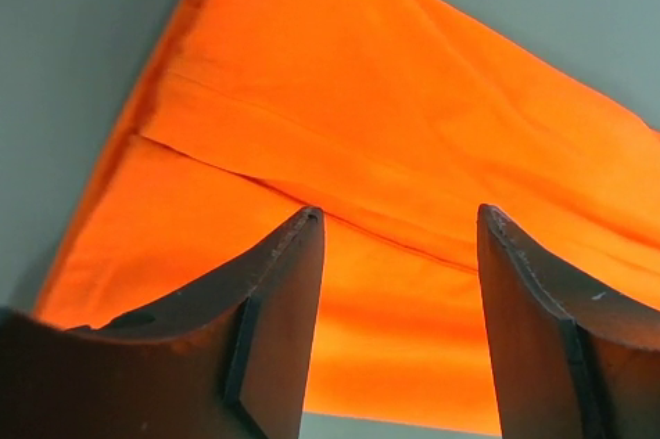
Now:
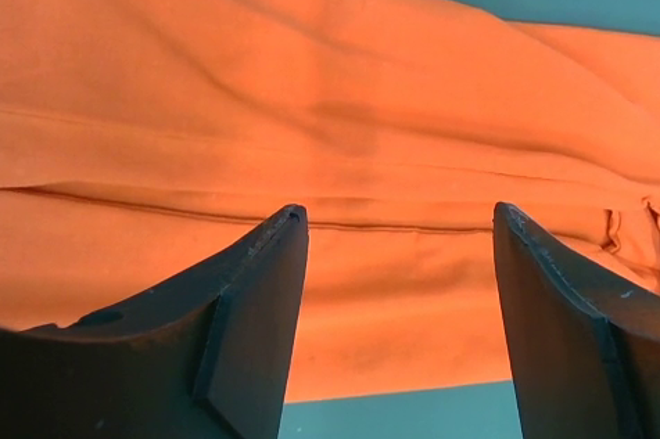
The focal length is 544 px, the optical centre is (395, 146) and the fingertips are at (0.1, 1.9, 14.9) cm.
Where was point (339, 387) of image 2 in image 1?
[435, 418]
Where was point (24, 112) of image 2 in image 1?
[280, 114]
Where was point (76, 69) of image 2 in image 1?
[330, 88]
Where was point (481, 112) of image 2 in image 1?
[613, 200]
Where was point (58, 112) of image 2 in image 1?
[305, 121]
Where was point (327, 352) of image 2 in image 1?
[436, 383]
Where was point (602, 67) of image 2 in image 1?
out of view
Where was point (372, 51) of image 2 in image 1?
[549, 129]
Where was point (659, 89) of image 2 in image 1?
out of view
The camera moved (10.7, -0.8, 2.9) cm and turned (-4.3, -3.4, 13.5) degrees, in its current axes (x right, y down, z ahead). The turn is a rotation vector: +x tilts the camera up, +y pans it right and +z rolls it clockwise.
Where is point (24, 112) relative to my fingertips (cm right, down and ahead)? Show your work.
Match in image 1: (280, 114)
Lens distortion: small
Without the rotation = (280, 114) rotated by (4.3, 3.4, -13.5) degrees = (304, 98)
Parallax in x = 304 - 24 = 280 px
Pixels from centre = 304 - 395 = -91 px
Depth = (focal length · move right - pixels from centre · move ahead) / parallax = (544 · 10.7 - (-91) · 2.9) / 280 = (5820.8 - (-263.9)) / 280 = 6084.7 / 280 = 21.7 cm
Right of the camera ≈ -15.0 cm
Down from the camera ≈ -1.4 cm
Offset = (right, down, depth) - fingertips = (-15.0, -1.4, 21.7) - (0.1, 1.9, 14.9) = (-15.1, -3.3, 6.8) cm
Between the fingers? no
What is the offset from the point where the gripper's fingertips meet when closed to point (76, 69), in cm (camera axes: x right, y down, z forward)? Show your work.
Match in image 1: (330, 88)
Lens distortion: small
Without the rotation = (330, 88) rotated by (4.3, 3.4, -13.5) degrees = (345, 60)
Parallax in x = 345 - 76 = 269 px
Pixels from centre = 345 - 395 = -50 px
Depth = (focal length · move right - pixels from centre · move ahead) / parallax = (544 · 10.7 - (-50) · 2.9) / 269 = (5820.8 - (-145)) / 269 = 5965.8 / 269 = 22.2 cm
Right of the camera ≈ -13.2 cm
Down from the camera ≈ -3.2 cm
Offset = (right, down, depth) - fingertips = (-13.2, -3.2, 22.2) - (0.1, 1.9, 14.9) = (-13.3, -5.1, 7.3) cm
Between the fingers? no
